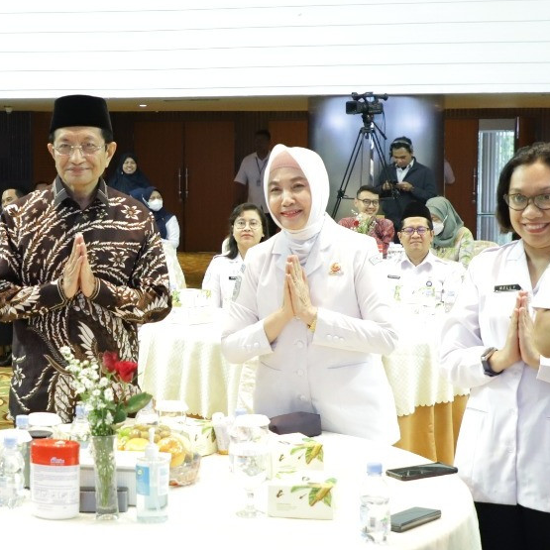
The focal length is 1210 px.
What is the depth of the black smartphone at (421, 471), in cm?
290.2
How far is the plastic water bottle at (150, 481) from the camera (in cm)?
253.7
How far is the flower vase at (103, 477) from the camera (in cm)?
258.8
